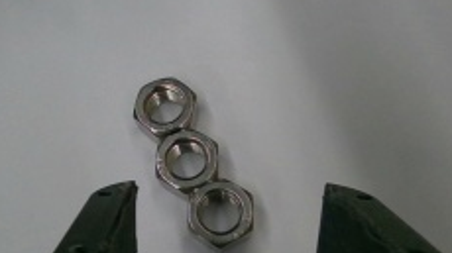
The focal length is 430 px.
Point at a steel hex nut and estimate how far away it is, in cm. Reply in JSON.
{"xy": [185, 142], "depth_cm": 14.8}
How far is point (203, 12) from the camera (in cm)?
17.0
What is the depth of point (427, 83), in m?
0.15
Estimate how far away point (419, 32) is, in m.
0.16
